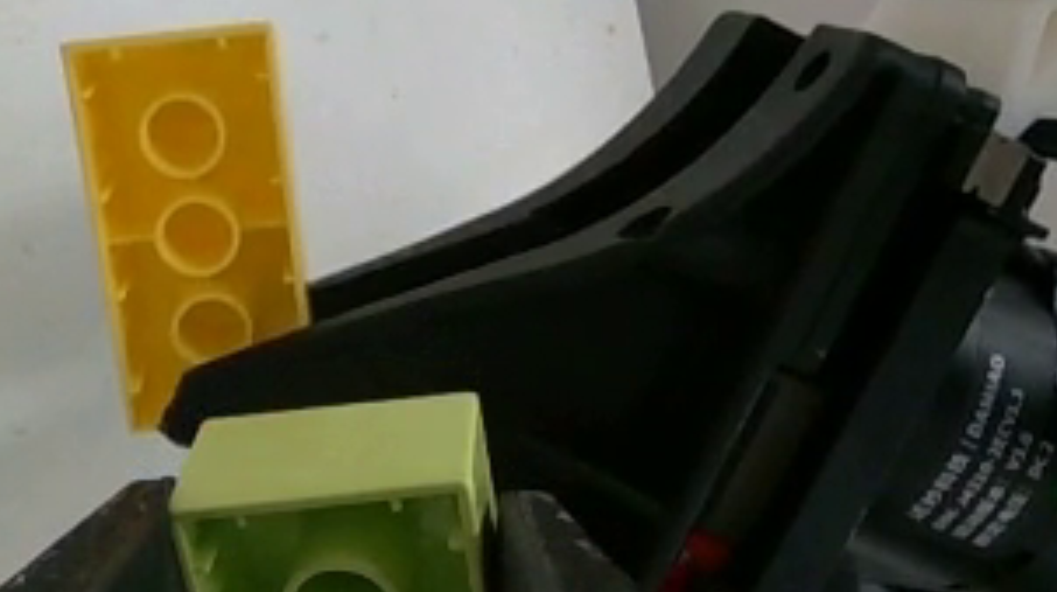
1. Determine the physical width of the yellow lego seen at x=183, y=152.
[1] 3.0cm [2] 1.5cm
[1]
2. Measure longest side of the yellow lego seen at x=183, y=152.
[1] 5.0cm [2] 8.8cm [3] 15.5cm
[1]
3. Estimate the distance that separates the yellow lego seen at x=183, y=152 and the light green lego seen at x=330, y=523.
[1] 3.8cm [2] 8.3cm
[2]
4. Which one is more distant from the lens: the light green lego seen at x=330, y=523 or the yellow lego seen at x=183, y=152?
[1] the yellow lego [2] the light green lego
[1]
